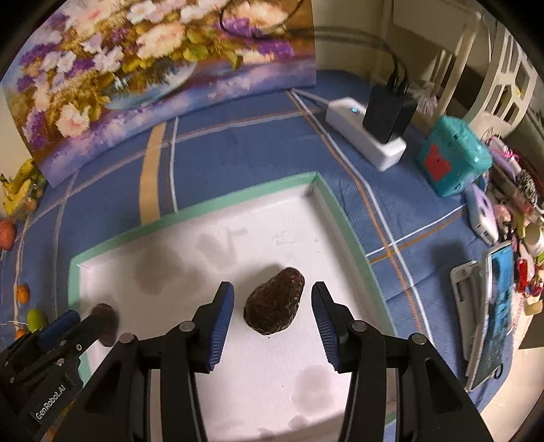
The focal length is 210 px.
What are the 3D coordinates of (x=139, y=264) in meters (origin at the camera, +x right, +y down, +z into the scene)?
(-0.134, 0.031, 0.182)

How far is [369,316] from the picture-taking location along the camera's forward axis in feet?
0.50

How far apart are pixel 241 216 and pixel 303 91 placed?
261 mm

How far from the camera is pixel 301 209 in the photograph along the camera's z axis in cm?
20.0

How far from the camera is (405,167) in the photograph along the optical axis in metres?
0.22

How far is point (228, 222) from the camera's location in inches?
7.72

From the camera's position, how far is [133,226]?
19.7cm

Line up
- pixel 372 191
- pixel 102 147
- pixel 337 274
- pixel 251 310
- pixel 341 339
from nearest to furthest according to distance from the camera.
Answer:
pixel 341 339
pixel 251 310
pixel 337 274
pixel 372 191
pixel 102 147

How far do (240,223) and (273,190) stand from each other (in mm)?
44

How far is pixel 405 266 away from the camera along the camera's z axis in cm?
17.2

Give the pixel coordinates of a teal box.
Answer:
[454, 156]

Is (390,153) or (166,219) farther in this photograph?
(390,153)

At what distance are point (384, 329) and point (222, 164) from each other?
0.23 metres

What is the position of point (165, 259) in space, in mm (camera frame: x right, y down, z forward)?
(-102, 26, 183)

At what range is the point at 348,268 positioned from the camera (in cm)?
17.1

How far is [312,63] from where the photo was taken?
26.5cm

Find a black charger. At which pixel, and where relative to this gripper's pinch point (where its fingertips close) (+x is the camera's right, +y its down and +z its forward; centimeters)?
(372,133), offset (11.9, -15.5, 7.5)

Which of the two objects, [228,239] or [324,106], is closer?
[228,239]

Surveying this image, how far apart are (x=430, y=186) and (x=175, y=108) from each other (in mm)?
396
